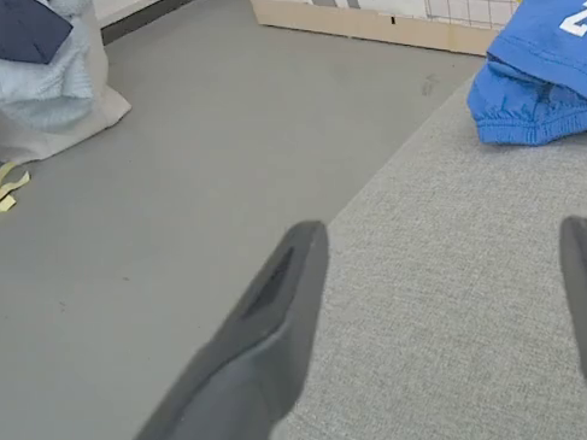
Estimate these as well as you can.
As the crow flies, the surface at (561, 175) to the surface at (541, 66) is 7.7 centimeters.
From where the picture was taken, the surface at (153, 288) is about 96.6 centimeters away.
The distance from the surface at (476, 179) to the surface at (153, 288) is 69.3 centimeters.
Straight-line distance, the surface at (87, 113) to the surface at (93, 402): 67.4 centimeters.
In the depth comparison of the surface at (476, 179) and the surface at (93, 402), the closer one is the surface at (476, 179).
Of the surface at (541, 66) and the surface at (74, 335), the more distant from the viewpoint is the surface at (74, 335).
The surface at (561, 175) lies at roughly 34.1 centimeters from the camera.
The photo places the surface at (87, 113) at a depth of 130.2 centimeters.
